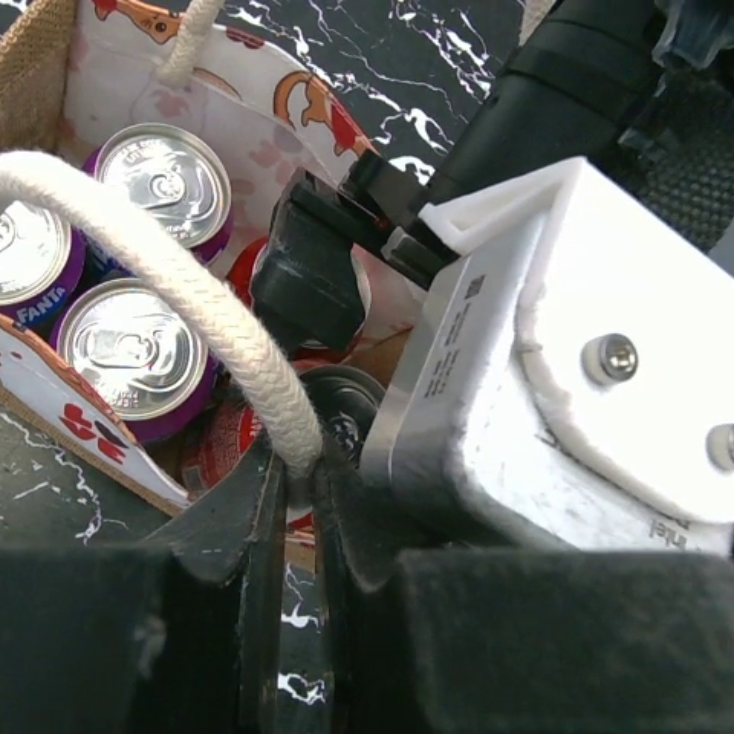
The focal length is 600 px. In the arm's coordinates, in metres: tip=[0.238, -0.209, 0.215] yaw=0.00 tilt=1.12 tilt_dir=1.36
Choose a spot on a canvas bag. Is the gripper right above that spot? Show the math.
Canvas bag: at (75, 72)
Going straight down, the gripper lands at: (299, 447)
Error right in the picture ~ -0.061 m
Error up in the picture ~ 0.156 m
Picture right, in the arm's axes = (cos(yaw), sin(yaw)) = (cos(0.00), sin(0.00)) = (1.000, 0.000)
Picture up, in the arm's axes = (-sin(yaw), cos(yaw)) = (0.000, 1.000)
Move = error right * picture right + error up * picture up = -0.061 * (1.000, 0.000) + 0.156 * (0.000, 1.000) = (-0.061, 0.156) m
Goal = tip + move = (0.238, -0.209) + (-0.061, 0.156) = (0.177, -0.053) m
Length of the move = sqrt((-0.061)**2 + 0.156**2) = 0.168 m
Lined up (within 0.02 m)? 0.168 >= 0.02, so no
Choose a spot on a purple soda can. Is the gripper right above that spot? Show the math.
Purple soda can: at (120, 335)
Going straight down, the gripper lands at: (299, 447)
Error right in the picture ~ -0.037 m
Error up in the picture ~ 0.046 m
Picture right, in the arm's axes = (cos(yaw), sin(yaw)) = (cos(0.00), sin(0.00)) = (1.000, 0.000)
Picture up, in the arm's axes = (-sin(yaw), cos(yaw)) = (0.000, 1.000)
Move = error right * picture right + error up * picture up = -0.037 * (1.000, 0.000) + 0.046 * (0.000, 1.000) = (-0.037, 0.046) m
Goal = tip + move = (0.238, -0.209) + (-0.037, 0.046) = (0.201, -0.163) m
Length of the move = sqrt((-0.037)**2 + 0.046**2) = 0.059 m
Lined up (within 0.02 m)? 0.059 >= 0.02, so no
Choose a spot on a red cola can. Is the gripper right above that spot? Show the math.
Red cola can: at (346, 396)
Going straight down, the gripper lands at: (299, 447)
Error right in the picture ~ 0.045 m
Error up in the picture ~ 0.025 m
Picture right, in the arm's axes = (cos(yaw), sin(yaw)) = (cos(0.00), sin(0.00)) = (1.000, 0.000)
Picture up, in the arm's axes = (-sin(yaw), cos(yaw)) = (0.000, 1.000)
Move = error right * picture right + error up * picture up = 0.045 * (1.000, 0.000) + 0.025 * (0.000, 1.000) = (0.045, 0.025) m
Goal = tip + move = (0.238, -0.209) + (0.045, 0.025) = (0.283, -0.184) m
Length of the move = sqrt(0.045**2 + 0.025**2) = 0.051 m
Lined up (within 0.02 m)? 0.051 >= 0.02, so no
